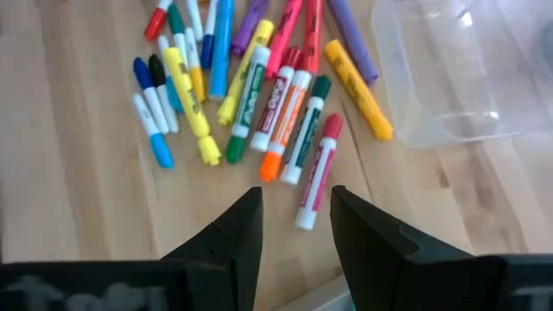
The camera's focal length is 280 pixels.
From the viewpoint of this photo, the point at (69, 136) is 287 mm away.
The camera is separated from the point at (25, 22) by 307 mm.
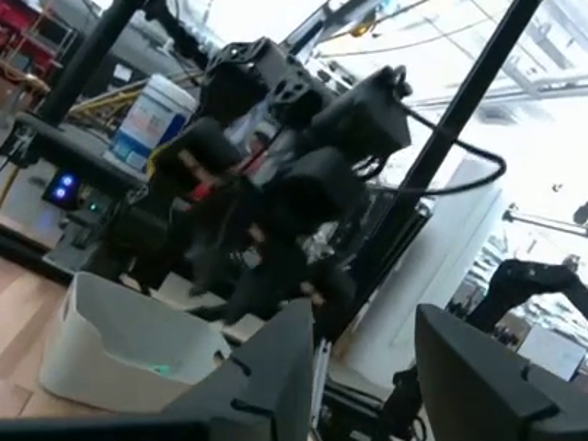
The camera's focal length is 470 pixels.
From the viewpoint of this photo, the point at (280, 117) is 379 mm away.
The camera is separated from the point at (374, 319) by 3406 mm.
